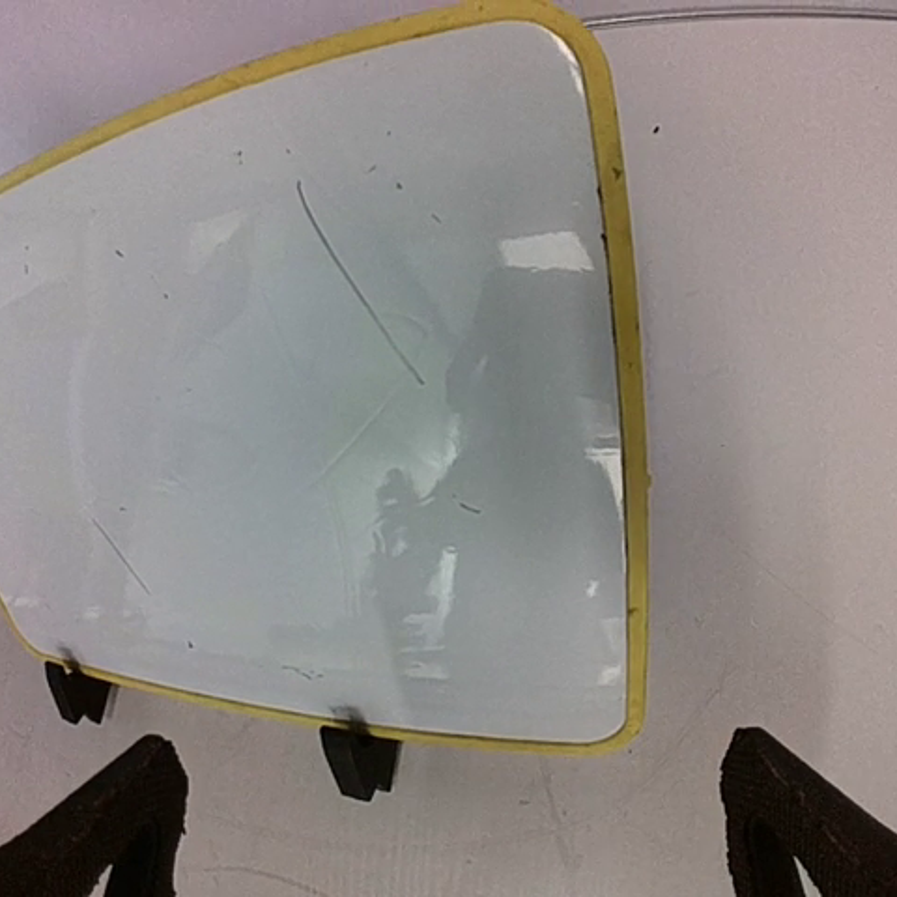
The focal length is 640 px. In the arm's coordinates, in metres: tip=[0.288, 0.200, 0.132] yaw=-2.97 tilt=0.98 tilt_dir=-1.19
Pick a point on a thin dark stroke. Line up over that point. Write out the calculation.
Thin dark stroke: at (314, 225)
Spot straight below the gripper: (575, 761)
Offset right in the picture ≈ -0.030 m
Offset up in the picture ≈ 0.113 m
Picture right, in the arm's axes = (cos(yaw), sin(yaw)) = (cos(-2.97), sin(-2.97)) = (-0.985, -0.171)
Picture up, in the arm's axes = (-sin(yaw), cos(yaw)) = (0.171, -0.985)
Move = offset right × picture right + offset up × picture up = -0.030 × (-0.985, -0.171) + 0.113 × (0.171, -0.985) = (0.049, -0.106) m
Goal = tip + move = (0.288, 0.200) + (0.049, -0.106) = (0.337, 0.094) m
Length of the move = √(0.049² + (-0.106)²) = 0.117 m
Lined up already (within 0.02 m)? 0.117 ≥ 0.02, so no
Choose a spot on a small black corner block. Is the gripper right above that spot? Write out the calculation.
Small black corner block: at (79, 696)
Spot straight below the gripper: (575, 761)
Offset right in the picture ≈ -0.223 m
Offset up in the picture ≈ 0.017 m
Picture right, in the arm's axes = (cos(yaw), sin(yaw)) = (cos(-2.97), sin(-2.97)) = (-0.985, -0.171)
Picture up, in the arm's axes = (-sin(yaw), cos(yaw)) = (0.171, -0.985)
Move = offset right × picture right + offset up × picture up = -0.223 × (-0.985, -0.171) + 0.017 × (0.171, -0.985) = (0.223, 0.021) m
Goal = tip + move = (0.288, 0.200) + (0.223, 0.021) = (0.511, 0.221) m
Length of the move = √(0.223² + 0.021²) = 0.224 m
Lined up (within 0.02 m)? 0.224 ≥ 0.02, so no
